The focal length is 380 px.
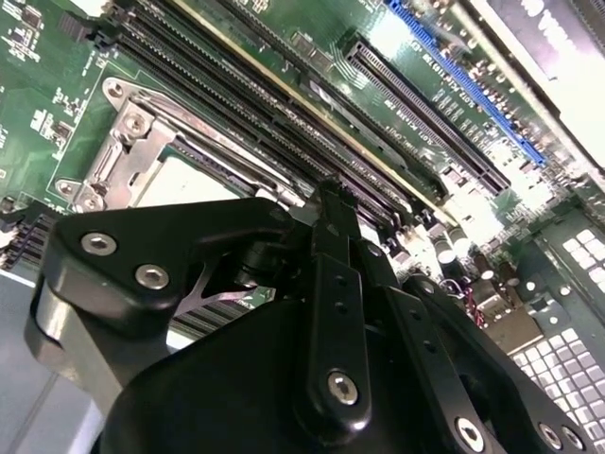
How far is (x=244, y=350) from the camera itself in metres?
0.07

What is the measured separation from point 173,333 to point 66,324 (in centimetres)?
16.4

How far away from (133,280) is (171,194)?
97mm

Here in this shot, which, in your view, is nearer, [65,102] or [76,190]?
[65,102]

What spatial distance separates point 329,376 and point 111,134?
0.426ft

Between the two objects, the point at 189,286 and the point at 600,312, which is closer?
the point at 189,286

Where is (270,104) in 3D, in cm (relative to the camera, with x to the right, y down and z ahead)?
(-1.2, -4.6, 14.2)

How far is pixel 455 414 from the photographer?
0.218 feet

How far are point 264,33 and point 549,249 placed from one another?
0.16 meters

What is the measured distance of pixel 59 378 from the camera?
176 mm

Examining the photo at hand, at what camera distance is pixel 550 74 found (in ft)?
0.23

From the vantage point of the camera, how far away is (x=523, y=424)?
0.254ft

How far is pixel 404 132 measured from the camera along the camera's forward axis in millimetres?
153

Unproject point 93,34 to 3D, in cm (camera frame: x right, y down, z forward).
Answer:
(-6.5, -6.0, 11.6)

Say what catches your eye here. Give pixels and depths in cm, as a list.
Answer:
- pale cpu [184, 184]: 15.8 cm

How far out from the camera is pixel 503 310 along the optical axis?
0.637 feet

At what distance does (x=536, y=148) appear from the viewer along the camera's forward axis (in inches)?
5.40

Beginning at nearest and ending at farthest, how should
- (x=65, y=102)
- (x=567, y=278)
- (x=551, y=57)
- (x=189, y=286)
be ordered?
(x=551, y=57) → (x=189, y=286) → (x=65, y=102) → (x=567, y=278)
